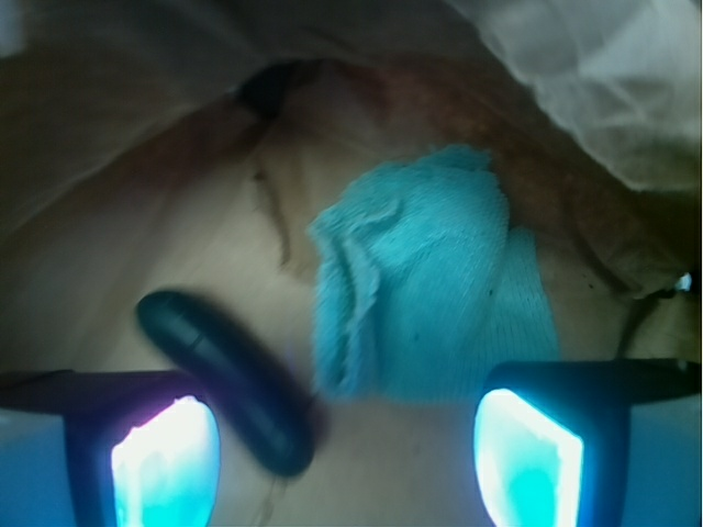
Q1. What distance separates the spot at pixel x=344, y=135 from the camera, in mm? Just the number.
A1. 129

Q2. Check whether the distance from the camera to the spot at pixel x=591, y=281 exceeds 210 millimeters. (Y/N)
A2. N.

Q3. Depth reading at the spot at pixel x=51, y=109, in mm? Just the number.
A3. 69

